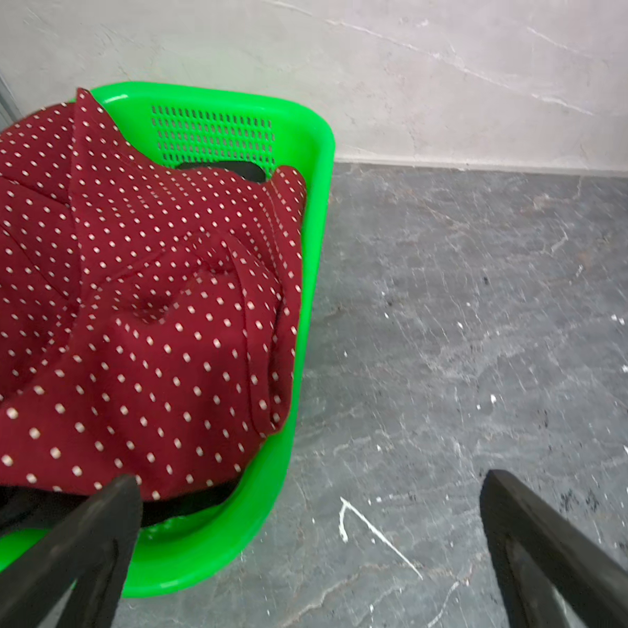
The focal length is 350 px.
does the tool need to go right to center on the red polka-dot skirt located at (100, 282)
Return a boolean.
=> False
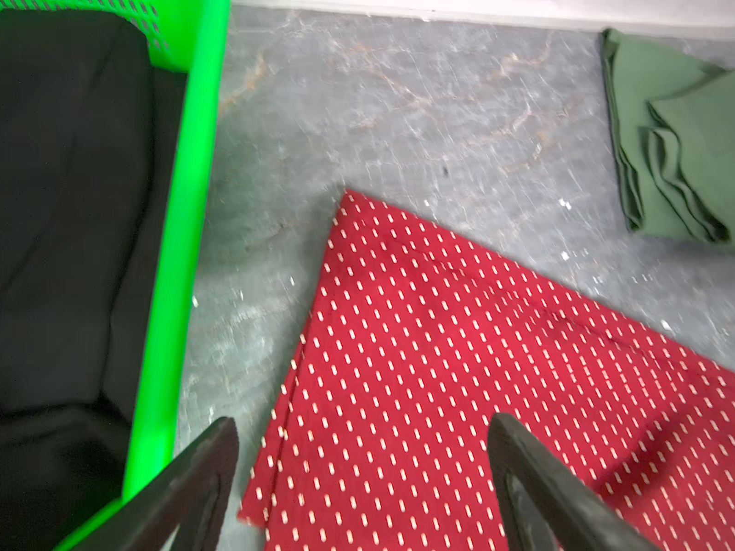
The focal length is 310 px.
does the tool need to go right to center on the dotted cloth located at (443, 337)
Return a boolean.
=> True
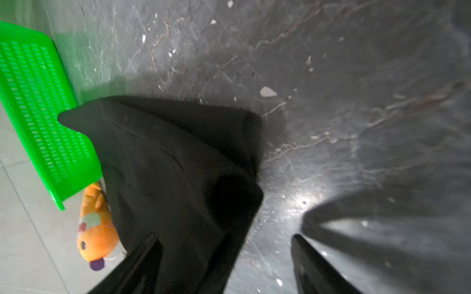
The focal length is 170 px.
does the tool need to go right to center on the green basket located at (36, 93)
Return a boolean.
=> False
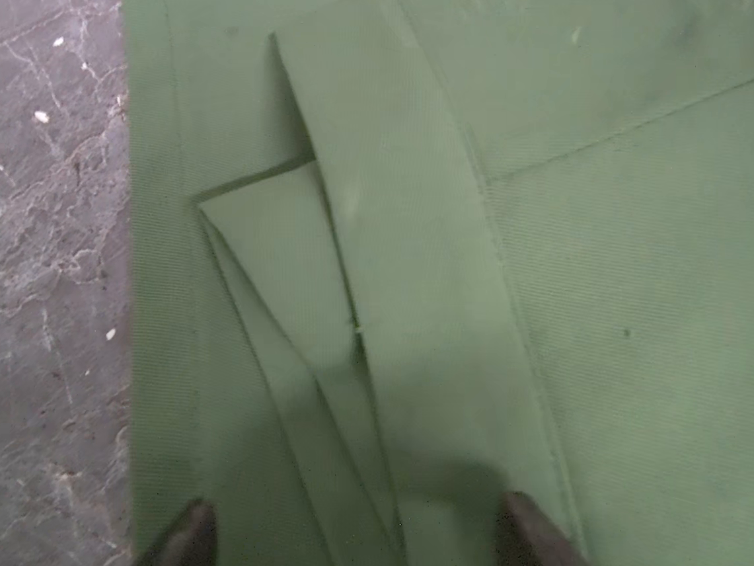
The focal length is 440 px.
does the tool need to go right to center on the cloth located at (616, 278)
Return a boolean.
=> True
